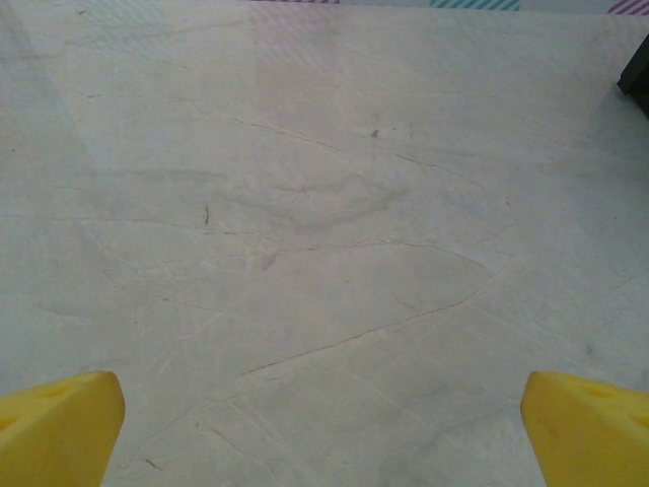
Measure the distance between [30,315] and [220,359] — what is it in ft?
0.27

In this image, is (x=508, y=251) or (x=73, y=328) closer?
(x=73, y=328)

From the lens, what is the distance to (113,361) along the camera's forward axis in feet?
0.49

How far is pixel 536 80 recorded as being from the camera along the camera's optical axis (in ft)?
0.95

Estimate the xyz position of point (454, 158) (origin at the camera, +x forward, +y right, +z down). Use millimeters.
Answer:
(232, 79, -50)

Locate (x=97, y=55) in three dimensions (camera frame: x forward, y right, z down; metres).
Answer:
(0.289, -0.162, -0.139)

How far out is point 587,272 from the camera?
7.29 inches

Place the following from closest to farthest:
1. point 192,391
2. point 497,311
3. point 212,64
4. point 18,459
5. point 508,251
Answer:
point 18,459
point 192,391
point 497,311
point 508,251
point 212,64

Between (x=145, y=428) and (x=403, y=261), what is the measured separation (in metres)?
0.12

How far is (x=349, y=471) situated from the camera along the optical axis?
13.1 centimetres

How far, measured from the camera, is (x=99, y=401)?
0.278 feet

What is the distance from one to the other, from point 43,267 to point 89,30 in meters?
0.23

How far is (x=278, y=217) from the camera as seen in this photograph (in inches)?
7.82

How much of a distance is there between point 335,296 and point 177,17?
0.29 m

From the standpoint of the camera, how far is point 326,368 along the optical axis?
0.500ft

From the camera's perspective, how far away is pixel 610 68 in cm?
30.5

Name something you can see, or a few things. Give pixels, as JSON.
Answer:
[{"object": "black bin", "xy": [639, 76]}]

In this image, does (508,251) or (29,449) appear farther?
(508,251)
